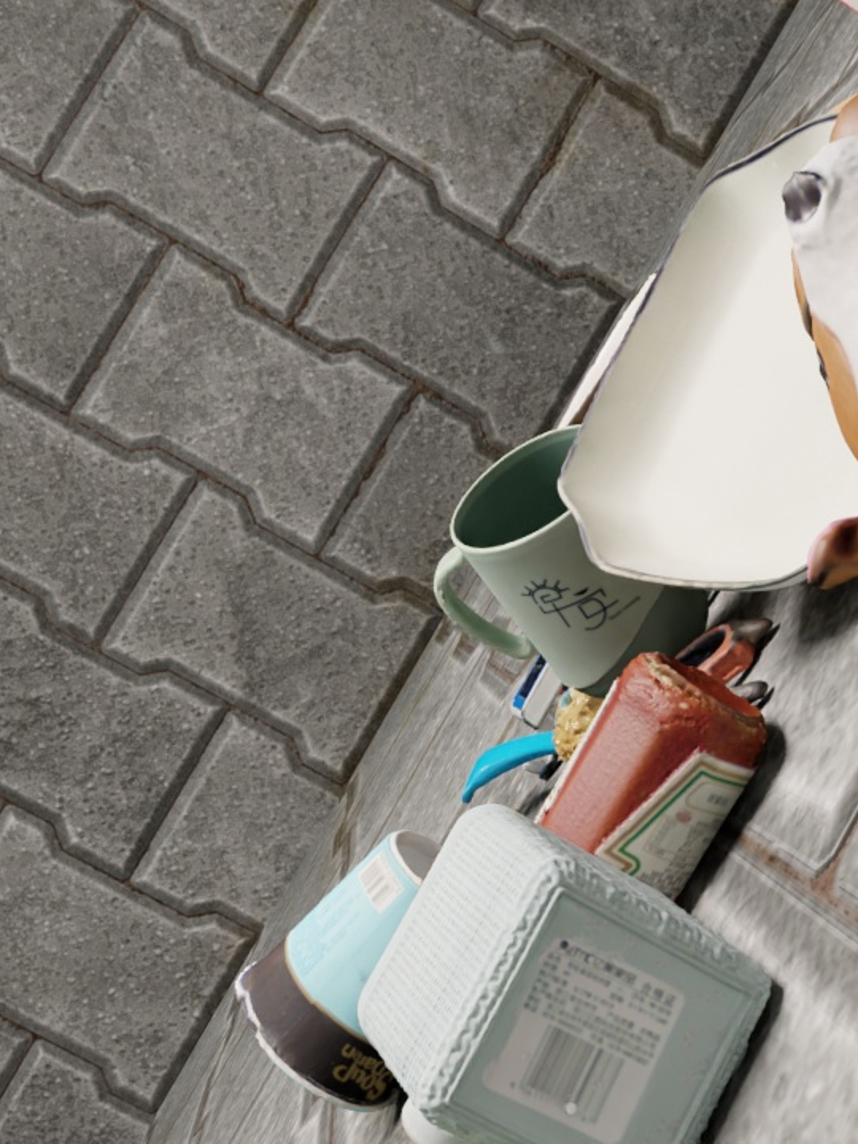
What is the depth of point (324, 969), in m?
0.739
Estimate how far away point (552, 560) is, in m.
0.628
